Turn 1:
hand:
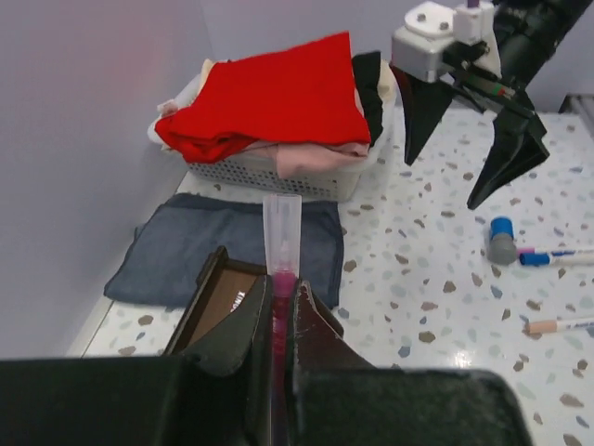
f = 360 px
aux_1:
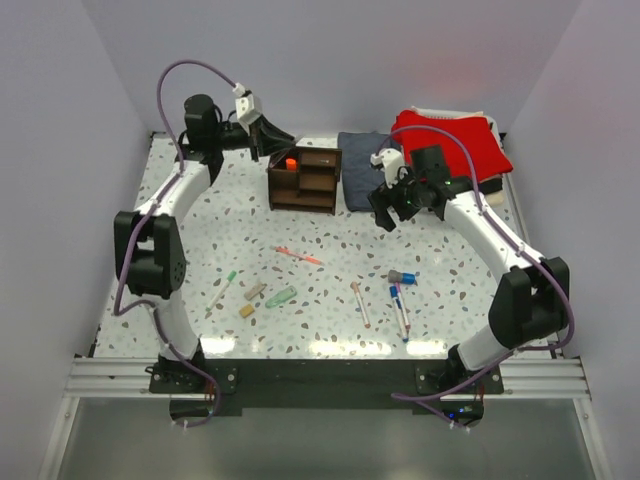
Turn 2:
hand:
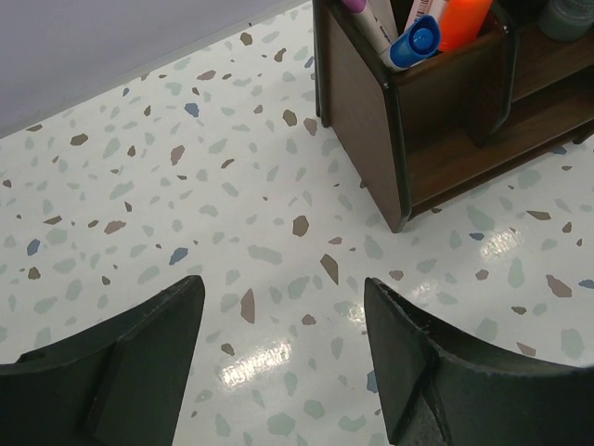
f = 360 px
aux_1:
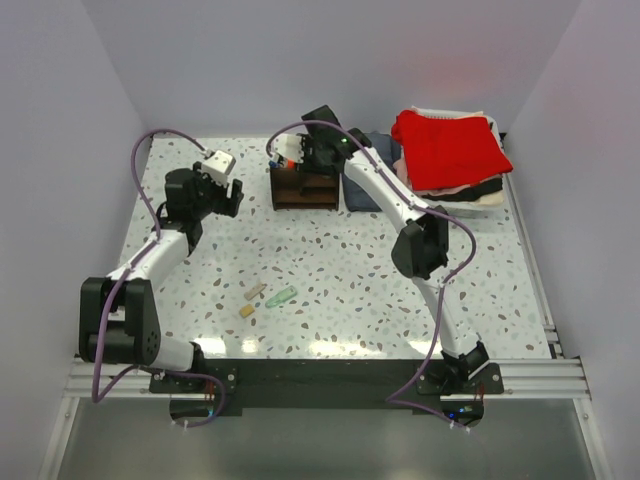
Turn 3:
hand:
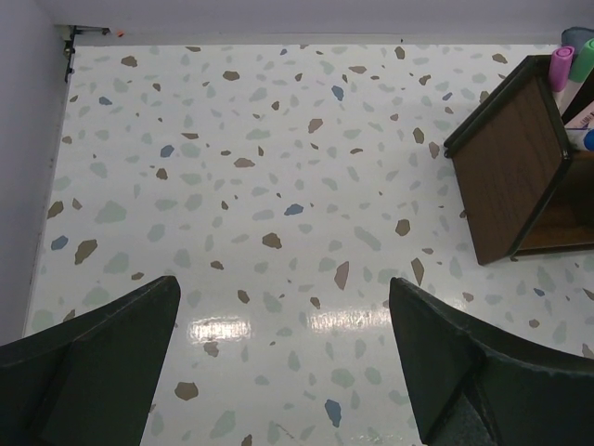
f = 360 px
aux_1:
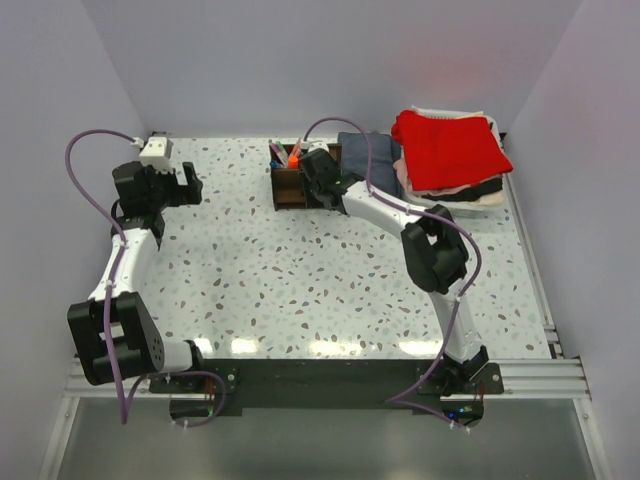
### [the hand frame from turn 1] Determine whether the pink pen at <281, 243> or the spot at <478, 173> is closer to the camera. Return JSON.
{"result": "pink pen at <281, 243>"}

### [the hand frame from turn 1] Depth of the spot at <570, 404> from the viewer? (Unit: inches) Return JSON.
{"result_in": 14.2}

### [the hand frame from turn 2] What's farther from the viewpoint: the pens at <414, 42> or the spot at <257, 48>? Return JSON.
{"result": "spot at <257, 48>"}

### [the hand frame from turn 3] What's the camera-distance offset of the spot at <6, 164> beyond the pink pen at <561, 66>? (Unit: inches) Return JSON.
{"result_in": 3.4}

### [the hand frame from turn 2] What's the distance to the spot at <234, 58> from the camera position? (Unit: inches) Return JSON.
{"result_in": 15.3}

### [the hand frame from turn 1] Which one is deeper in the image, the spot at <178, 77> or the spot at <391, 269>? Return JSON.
{"result": "spot at <178, 77>"}

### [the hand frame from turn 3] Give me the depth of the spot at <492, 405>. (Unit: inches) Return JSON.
{"result_in": 2.8}

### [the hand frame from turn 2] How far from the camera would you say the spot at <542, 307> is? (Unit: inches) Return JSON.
{"result_in": 10.6}

